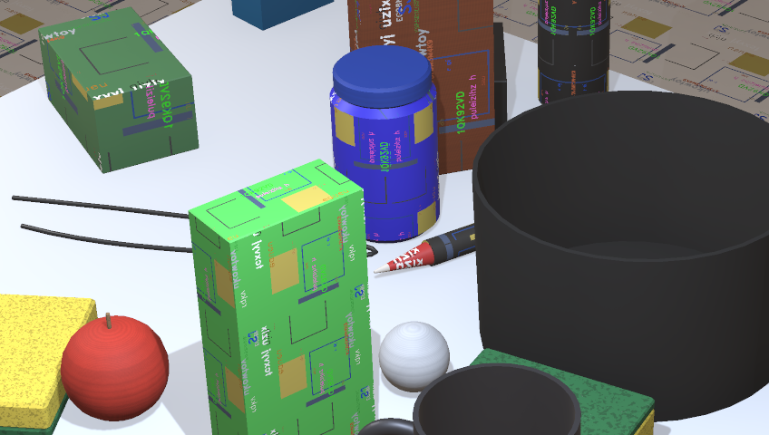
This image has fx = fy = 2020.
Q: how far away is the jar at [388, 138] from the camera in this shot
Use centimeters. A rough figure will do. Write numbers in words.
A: one hundred thirty-one centimetres
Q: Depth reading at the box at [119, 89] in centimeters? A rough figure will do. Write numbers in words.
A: one hundred forty-three centimetres
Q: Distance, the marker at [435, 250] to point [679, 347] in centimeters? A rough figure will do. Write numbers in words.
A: twenty-two centimetres
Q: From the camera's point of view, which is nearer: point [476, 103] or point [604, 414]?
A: point [604, 414]
